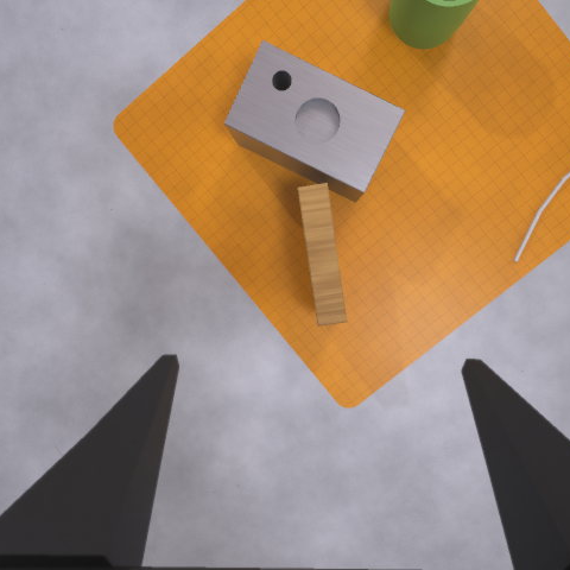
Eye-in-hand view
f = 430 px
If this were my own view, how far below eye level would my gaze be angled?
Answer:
~85°.
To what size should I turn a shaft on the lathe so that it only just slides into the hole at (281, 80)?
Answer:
~13 millimetres.
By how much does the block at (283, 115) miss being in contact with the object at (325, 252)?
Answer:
~5 millimetres.
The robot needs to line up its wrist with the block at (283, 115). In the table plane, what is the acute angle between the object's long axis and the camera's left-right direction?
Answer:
~26°.
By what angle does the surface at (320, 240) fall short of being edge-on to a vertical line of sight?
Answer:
~90°.
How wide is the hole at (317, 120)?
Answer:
~30 millimetres.
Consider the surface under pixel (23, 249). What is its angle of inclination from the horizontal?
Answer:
~0°.
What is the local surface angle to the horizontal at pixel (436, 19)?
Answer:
~89°.
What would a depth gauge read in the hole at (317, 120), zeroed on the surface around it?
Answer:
~7 millimetres.
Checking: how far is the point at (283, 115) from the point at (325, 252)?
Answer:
~96 millimetres.
